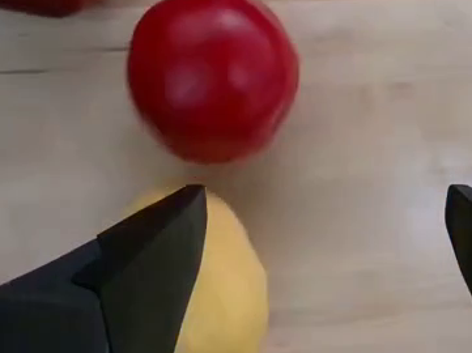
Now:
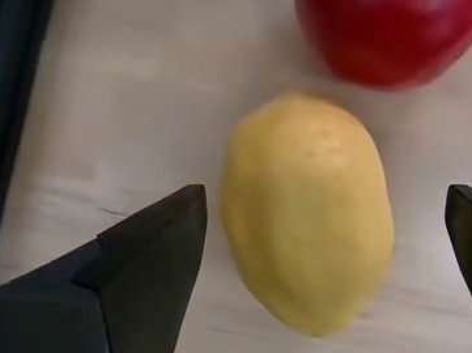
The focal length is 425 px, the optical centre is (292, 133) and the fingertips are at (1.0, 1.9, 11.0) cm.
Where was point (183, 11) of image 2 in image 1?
[49, 128]
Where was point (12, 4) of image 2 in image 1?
out of view
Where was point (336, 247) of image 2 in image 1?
[212, 316]
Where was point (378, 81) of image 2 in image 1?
[222, 158]
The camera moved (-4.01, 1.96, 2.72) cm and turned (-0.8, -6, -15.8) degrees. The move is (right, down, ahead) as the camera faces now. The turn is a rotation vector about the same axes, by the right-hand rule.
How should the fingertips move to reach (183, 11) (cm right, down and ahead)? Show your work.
Same point in image 1: (49, 128)
Lens distortion: small
With the camera's turn undone = (49, 128) rotated by (0.8, 6, 15.8) degrees = (115, 66)
Disparity in x = 115 - 183 = -68 px
Pixels from centre = 115 - 292 = -177 px
Depth = (focal length * move right - pixels from centre * move ahead) / disparity = (425 * (-4.01) - (-177) * 2.72) / (-68) = (-1704.25 - (-481.44)) / (-68) = -1222.81 / (-68) = 18.0 cm
Right of the camera = (x - centre x) * depth / focal length = (183 - 292) * 18.0 / 425 = -4.6 cm
Down from the camera = (y - centre y) * depth / focal length = (11 - 133) * 18.0 / 425 = -5.2 cm
From the fingertips = (right, down, depth) - fingertips = (-4.6, -5.2, 18.0) - (1.0, 1.9, 11.0) = (-5.6, -7.1, 7.0) cm
Between the fingers? no
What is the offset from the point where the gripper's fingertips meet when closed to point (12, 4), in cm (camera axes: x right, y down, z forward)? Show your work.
Same point in image 1: out of view, so can't triangulate
Depth by eye: about 16.9 cm
Right of the camera: about -11.3 cm
Down from the camera: about -5.2 cm
From the fingertips = (right, down, depth) - fingertips = (-11.3, -5.2, 16.9) - (1.0, 1.9, 11.0) = (-12.3, -7.1, 5.9) cm
Between the fingers? no
